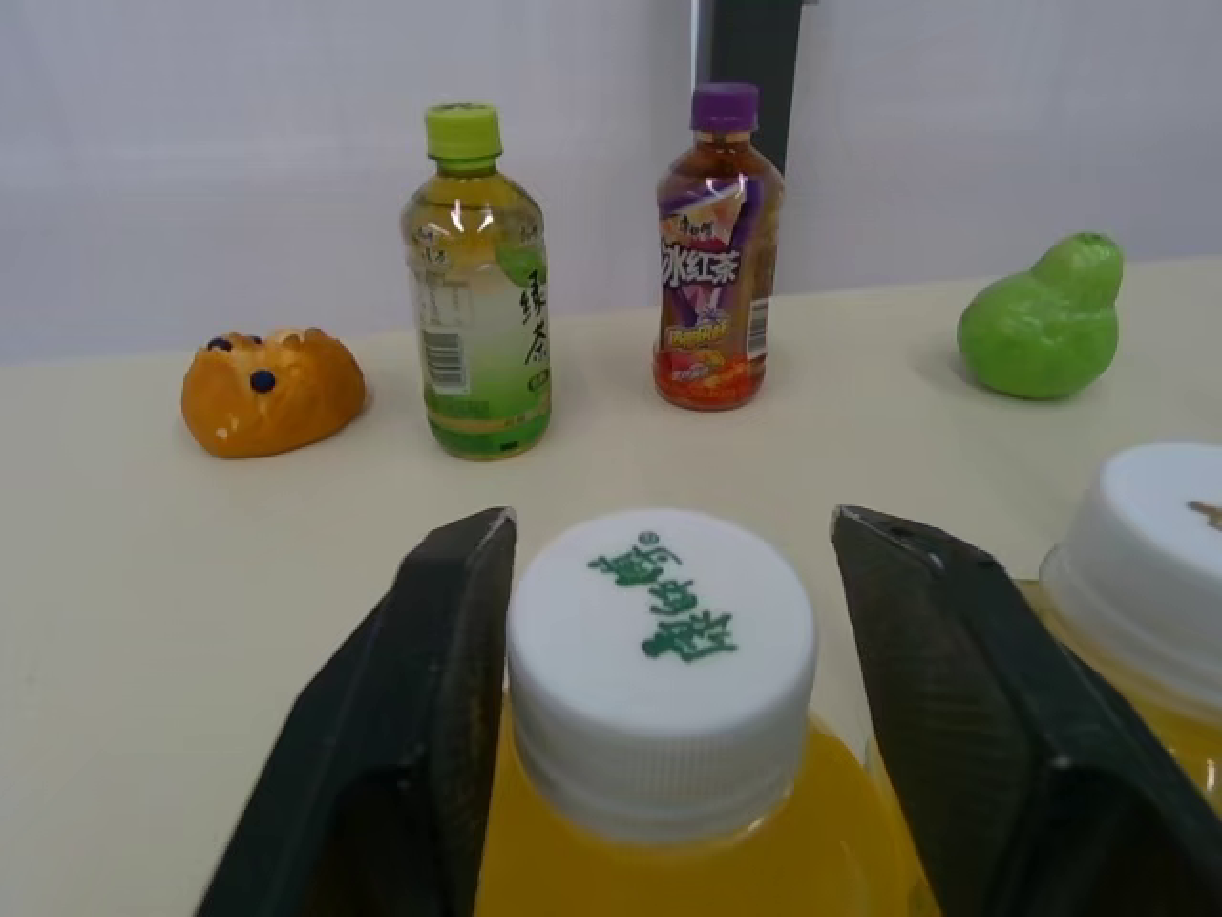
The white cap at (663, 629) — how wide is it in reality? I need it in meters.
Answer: 0.027 m
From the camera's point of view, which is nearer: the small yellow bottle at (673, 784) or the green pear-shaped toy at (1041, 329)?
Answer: The small yellow bottle
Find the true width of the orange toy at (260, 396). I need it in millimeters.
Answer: 59 mm
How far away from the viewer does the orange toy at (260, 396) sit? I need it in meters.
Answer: 0.358 m
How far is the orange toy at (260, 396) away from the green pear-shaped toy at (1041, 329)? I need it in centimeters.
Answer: 38.6 cm
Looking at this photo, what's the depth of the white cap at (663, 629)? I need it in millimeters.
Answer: 69 mm
